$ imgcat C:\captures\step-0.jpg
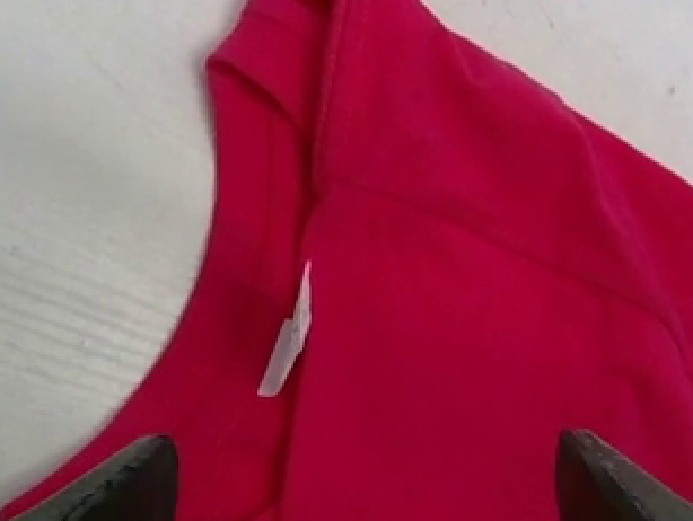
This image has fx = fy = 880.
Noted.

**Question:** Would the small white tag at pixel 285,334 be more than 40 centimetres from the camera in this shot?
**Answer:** No

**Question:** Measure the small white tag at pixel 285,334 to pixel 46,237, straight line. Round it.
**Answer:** 7 centimetres

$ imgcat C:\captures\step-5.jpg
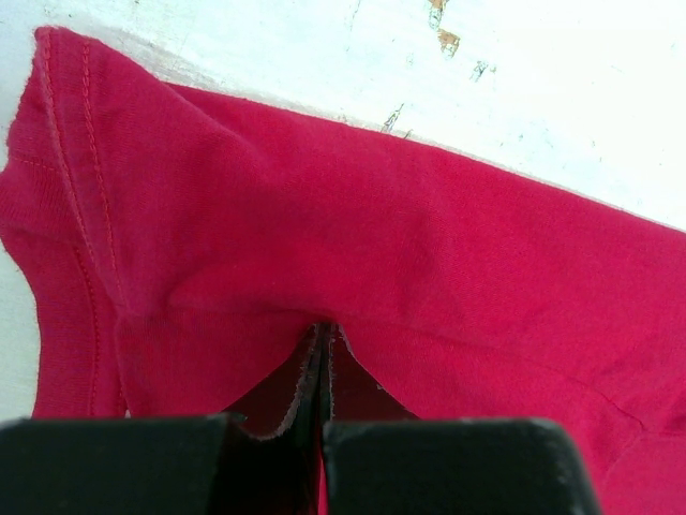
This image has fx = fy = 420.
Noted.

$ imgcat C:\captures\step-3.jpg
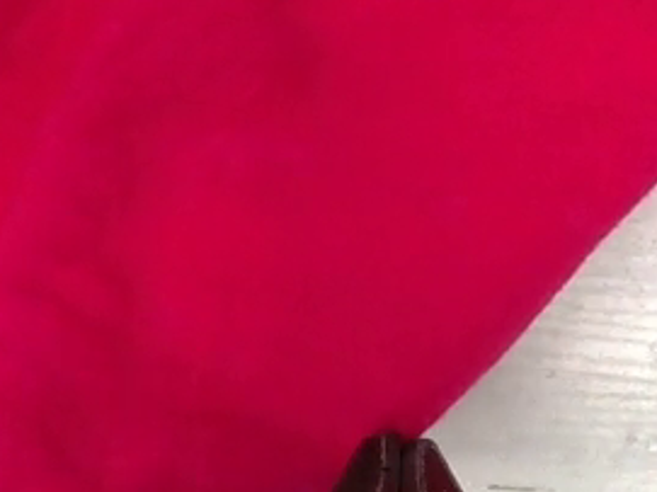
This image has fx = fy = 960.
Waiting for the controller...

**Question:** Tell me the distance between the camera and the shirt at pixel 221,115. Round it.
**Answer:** 16 centimetres

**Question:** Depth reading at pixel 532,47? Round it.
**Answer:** 16 centimetres

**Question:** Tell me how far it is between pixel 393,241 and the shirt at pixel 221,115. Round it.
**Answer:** 4 centimetres

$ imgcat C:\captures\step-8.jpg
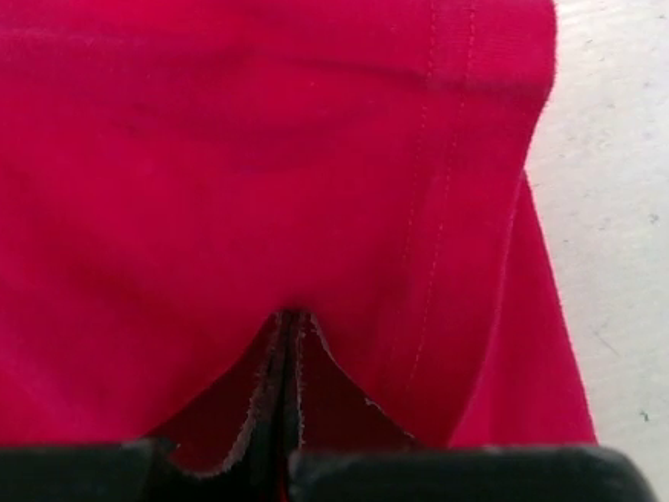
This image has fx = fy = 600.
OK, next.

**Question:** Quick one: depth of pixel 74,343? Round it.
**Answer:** 14 centimetres

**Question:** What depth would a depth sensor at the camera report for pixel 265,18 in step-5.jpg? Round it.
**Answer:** 13 centimetres

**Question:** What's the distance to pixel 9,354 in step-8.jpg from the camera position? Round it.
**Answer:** 14 centimetres

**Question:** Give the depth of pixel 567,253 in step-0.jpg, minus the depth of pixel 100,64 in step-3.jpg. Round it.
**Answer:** 14 centimetres

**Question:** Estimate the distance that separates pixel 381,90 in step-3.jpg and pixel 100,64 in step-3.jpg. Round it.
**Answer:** 5 centimetres

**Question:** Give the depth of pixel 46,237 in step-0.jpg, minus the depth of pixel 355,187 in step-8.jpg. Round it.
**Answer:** 10 centimetres

